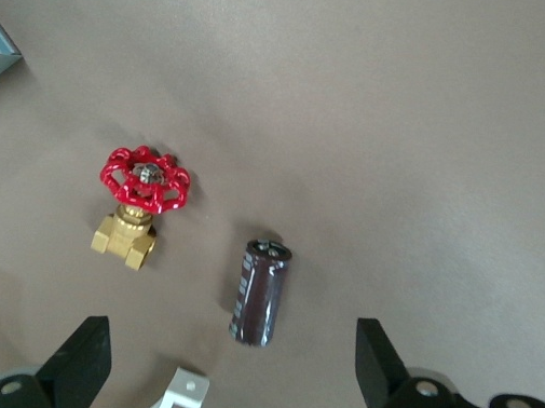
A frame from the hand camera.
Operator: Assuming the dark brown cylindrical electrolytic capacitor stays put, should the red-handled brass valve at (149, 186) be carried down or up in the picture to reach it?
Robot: Down
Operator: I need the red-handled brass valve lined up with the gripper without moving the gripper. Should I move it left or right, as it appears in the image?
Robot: Right
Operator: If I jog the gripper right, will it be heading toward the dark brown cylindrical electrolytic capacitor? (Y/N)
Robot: Y
